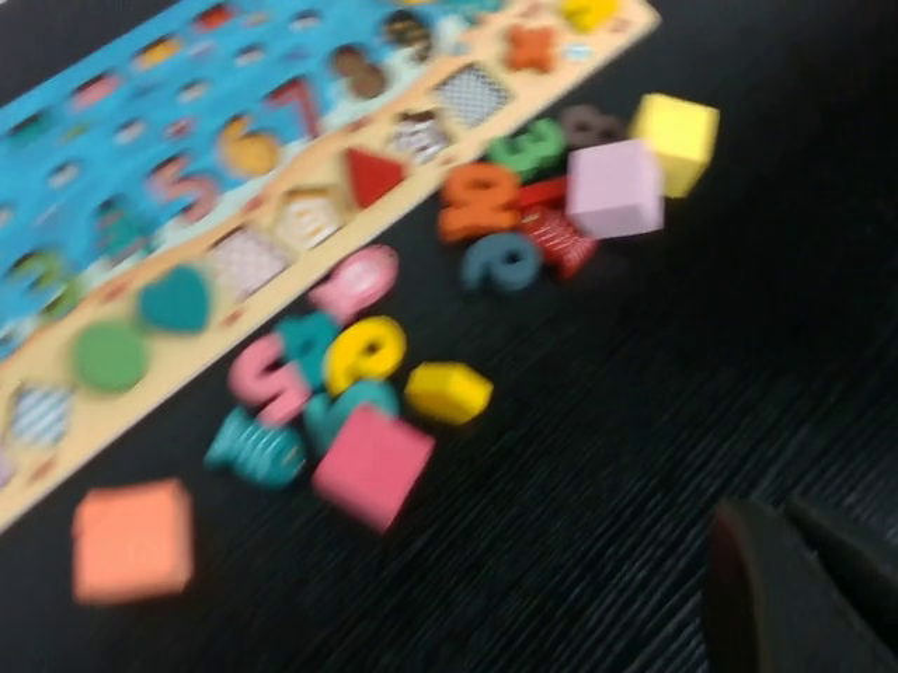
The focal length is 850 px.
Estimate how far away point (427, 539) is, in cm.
38.6
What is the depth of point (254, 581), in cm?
37.8
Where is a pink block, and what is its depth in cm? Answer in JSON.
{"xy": [369, 470], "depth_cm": 36.2}
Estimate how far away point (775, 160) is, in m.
0.478
